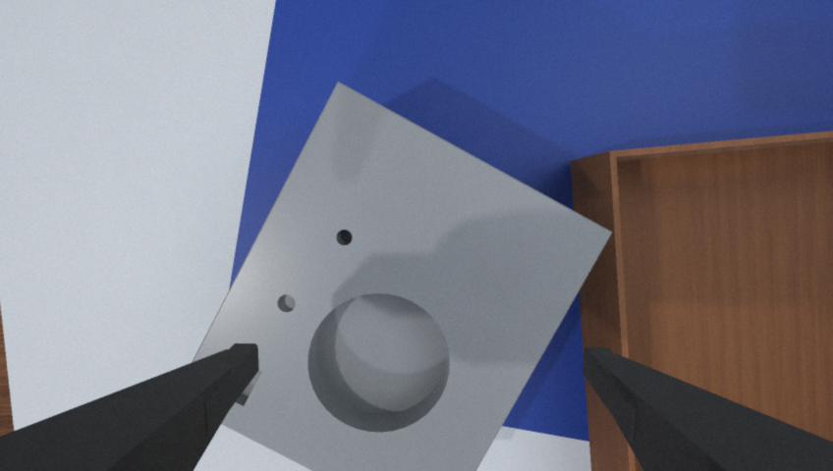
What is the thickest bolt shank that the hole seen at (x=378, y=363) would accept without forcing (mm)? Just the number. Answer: 48
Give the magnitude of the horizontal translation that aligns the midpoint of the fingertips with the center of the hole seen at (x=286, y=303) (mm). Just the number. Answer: 45
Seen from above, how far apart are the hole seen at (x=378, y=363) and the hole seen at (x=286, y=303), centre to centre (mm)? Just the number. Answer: 37
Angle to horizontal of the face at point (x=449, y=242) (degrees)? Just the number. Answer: 0
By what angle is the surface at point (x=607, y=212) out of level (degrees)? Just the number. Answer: 90
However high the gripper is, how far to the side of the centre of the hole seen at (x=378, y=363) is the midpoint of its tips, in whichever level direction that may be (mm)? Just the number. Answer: 20
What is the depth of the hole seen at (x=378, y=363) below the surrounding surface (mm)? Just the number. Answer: 15
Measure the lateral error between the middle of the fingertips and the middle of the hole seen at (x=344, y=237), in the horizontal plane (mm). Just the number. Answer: 37
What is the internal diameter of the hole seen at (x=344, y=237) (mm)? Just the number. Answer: 5
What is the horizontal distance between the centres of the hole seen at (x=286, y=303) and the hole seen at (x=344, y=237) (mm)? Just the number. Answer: 30
